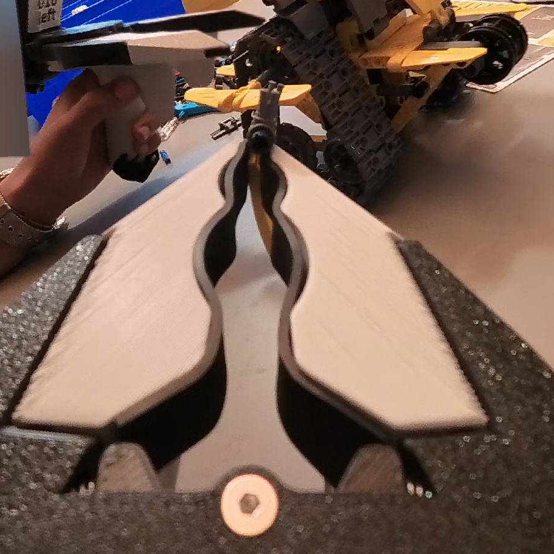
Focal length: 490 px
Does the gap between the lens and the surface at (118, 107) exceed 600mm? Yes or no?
No
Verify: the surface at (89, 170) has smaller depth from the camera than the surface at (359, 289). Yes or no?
No
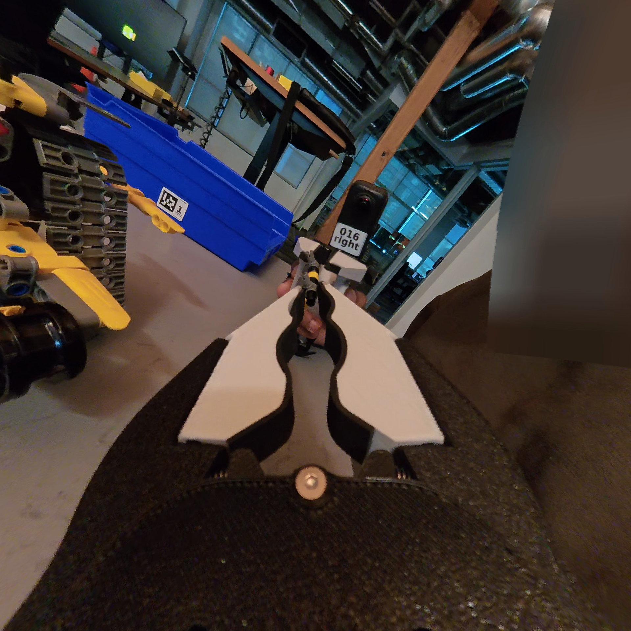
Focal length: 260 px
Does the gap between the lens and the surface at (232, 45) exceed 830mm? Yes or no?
Yes
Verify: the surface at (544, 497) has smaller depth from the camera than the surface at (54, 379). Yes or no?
No
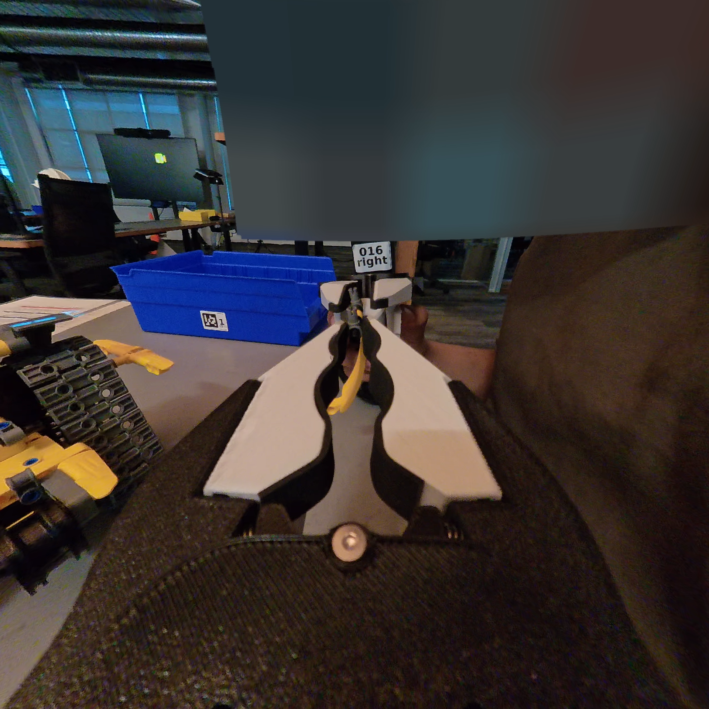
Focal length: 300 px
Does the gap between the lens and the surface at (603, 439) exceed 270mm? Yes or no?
No
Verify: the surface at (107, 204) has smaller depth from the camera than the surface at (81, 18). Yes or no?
Yes
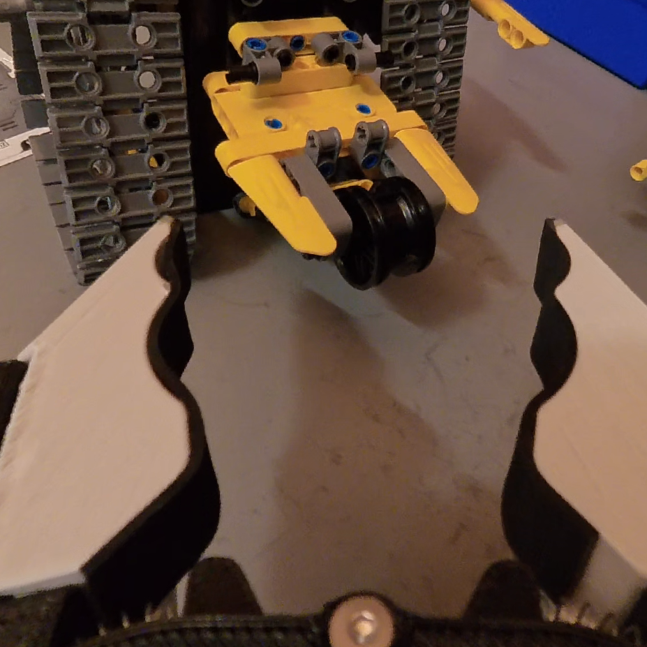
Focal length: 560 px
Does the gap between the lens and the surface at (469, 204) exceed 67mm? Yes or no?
Yes
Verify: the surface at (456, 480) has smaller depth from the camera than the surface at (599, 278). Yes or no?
No
